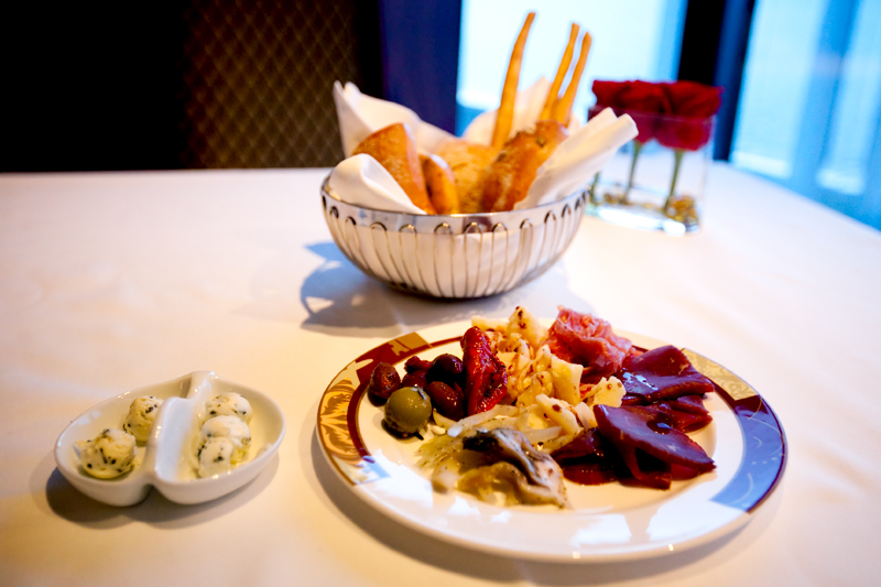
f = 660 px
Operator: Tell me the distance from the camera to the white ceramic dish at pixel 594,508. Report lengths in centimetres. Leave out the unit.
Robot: 35.6
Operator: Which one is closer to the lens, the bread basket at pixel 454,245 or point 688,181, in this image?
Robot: bread basket at pixel 454,245
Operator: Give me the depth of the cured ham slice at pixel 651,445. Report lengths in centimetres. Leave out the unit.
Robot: 36.6
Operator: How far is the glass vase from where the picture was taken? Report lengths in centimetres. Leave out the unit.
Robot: 84.9
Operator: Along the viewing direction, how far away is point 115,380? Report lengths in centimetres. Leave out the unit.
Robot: 47.5
